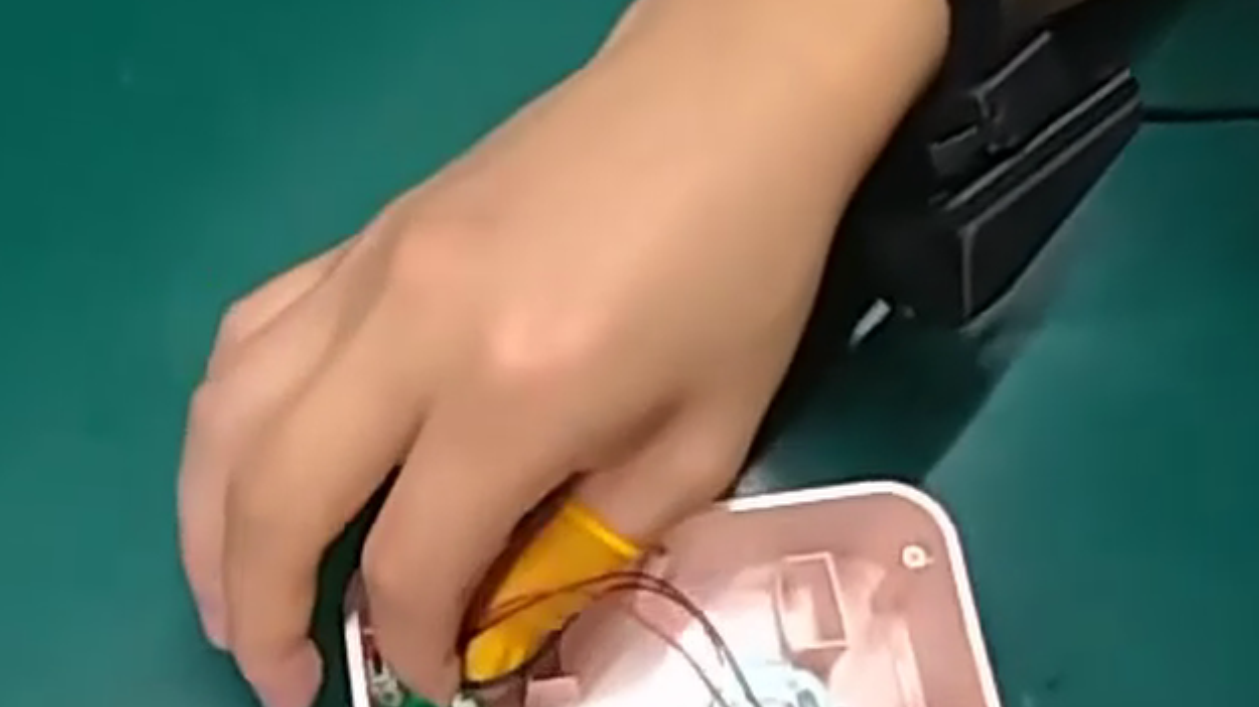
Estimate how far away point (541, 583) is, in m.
0.292
